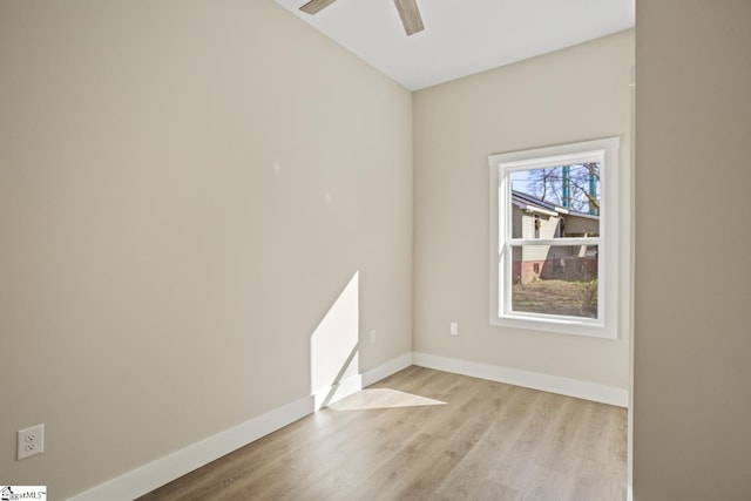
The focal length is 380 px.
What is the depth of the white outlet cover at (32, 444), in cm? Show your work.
Edges: (43, 423), (17, 460)
Physical size ≈ 18.5 cm
Size in pixels = sqrt((43 - 17)^2 + (460 - 423)^2) = 45 px
Distance from the camera = focal length * physical size / size in pixels = 380 * 18.5 / 45 = 156.2 cm
